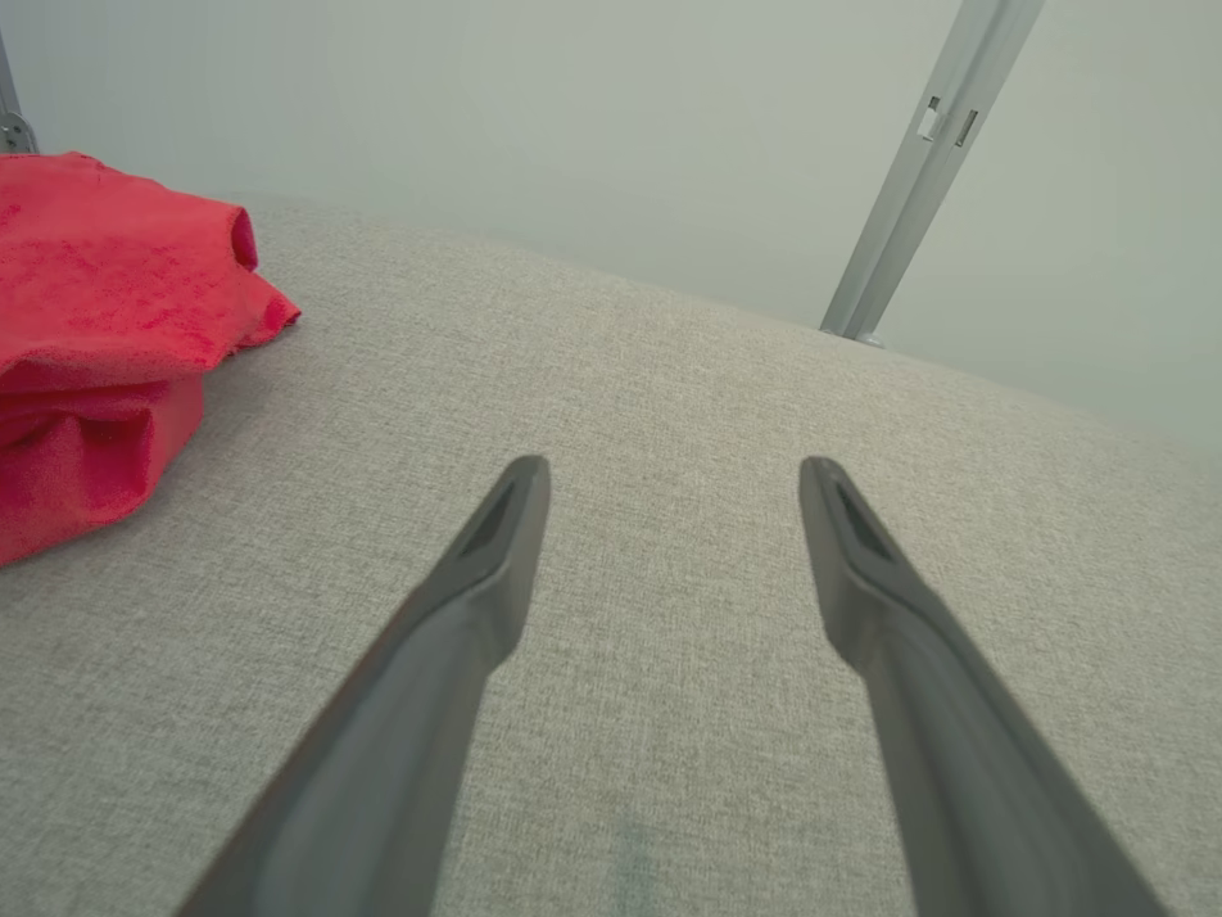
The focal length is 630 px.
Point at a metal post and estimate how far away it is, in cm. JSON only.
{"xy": [967, 53], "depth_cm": 54.6}
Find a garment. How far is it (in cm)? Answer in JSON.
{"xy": [48, 284], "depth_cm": 15.9}
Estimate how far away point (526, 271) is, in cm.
35.7
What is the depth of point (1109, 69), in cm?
54.4
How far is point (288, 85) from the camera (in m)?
0.585
